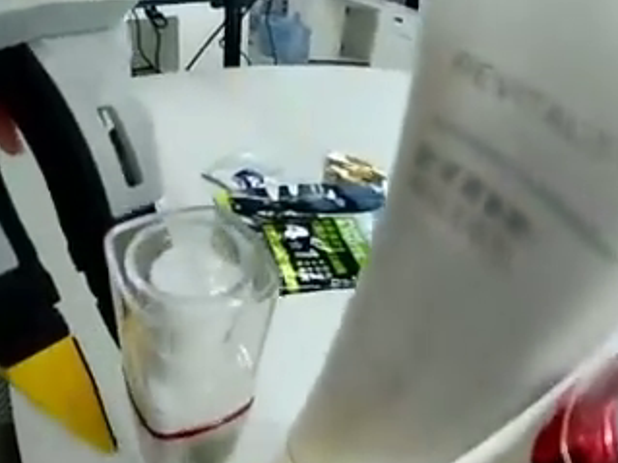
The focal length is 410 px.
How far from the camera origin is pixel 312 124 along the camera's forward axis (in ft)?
1.46

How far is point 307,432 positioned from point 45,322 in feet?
0.27

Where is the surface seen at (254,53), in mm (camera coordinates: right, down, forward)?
(-357, -1493, 3179)

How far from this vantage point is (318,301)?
0.23 metres

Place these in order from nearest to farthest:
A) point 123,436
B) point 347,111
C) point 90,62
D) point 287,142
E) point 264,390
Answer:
point 90,62, point 123,436, point 264,390, point 287,142, point 347,111

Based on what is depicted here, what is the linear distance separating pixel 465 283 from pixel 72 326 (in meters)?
0.19

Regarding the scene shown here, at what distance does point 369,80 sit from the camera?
26.24 inches

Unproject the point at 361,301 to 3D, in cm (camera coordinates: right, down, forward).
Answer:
(1.2, 1.5, 8.8)

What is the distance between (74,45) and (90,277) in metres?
0.07

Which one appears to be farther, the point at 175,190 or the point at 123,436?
the point at 175,190

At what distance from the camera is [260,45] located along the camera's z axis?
10.355ft

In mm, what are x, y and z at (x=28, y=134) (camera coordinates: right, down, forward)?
(-84, -34, 103)

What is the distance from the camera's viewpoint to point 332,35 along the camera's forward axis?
11.042 feet

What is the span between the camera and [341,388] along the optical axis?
9.6 centimetres

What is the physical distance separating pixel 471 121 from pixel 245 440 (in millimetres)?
152

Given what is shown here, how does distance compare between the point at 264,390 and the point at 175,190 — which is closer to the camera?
the point at 264,390

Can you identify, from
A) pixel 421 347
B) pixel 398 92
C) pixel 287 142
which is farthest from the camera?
pixel 398 92

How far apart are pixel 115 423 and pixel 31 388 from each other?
0.08m

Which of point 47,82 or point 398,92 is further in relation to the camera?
point 398,92

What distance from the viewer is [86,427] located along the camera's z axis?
8.9 centimetres

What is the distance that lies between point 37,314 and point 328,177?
292 millimetres

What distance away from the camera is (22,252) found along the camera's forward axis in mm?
81

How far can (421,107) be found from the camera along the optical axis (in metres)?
0.07
